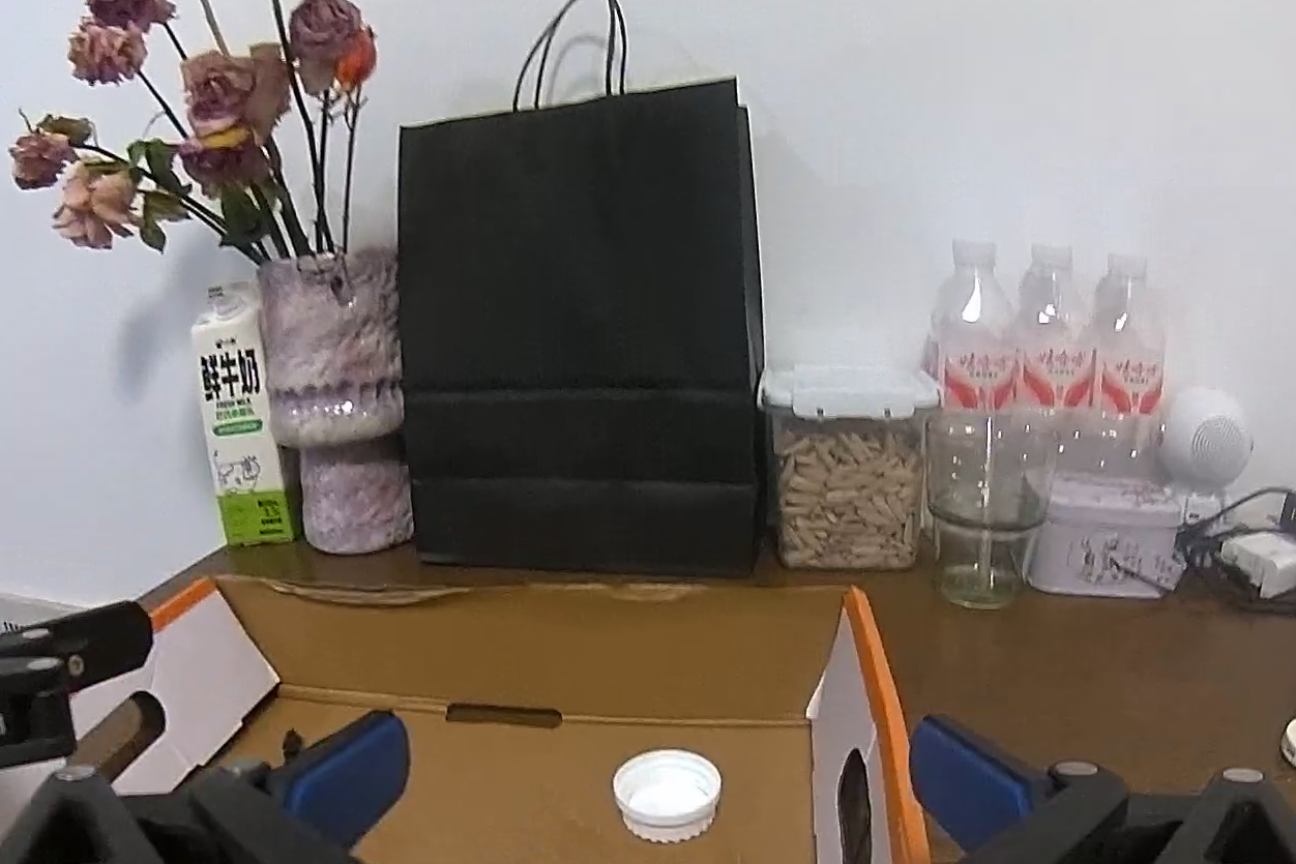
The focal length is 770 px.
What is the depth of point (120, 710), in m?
0.277
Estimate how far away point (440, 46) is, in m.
0.541
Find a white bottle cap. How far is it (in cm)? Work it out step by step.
Pixel: (667, 794)
Edges: (614, 796), (722, 796)
Span in pixels = 722 - 614 = 108 px
Physical span ≈ 4.1 cm
Depth = focal length · physical span / span in pixels = 770 · 4.1 / 108 = 29.2 cm
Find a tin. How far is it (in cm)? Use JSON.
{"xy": [1112, 533], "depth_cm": 44.2}
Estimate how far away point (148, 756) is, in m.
0.282
